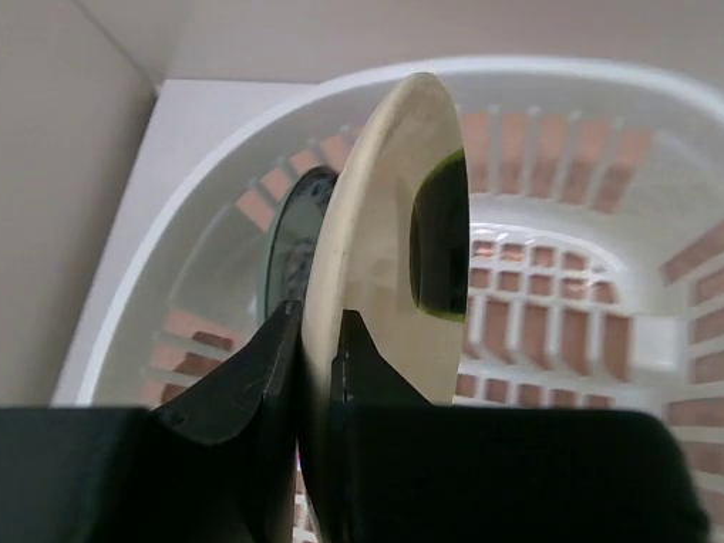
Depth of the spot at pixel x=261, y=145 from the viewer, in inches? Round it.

13 in

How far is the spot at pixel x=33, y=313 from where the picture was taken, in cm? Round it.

47 cm

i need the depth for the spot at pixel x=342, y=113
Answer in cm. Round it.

32 cm

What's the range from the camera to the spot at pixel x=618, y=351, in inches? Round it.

14 in

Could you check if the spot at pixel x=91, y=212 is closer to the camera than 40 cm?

no

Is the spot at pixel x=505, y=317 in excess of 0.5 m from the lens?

no

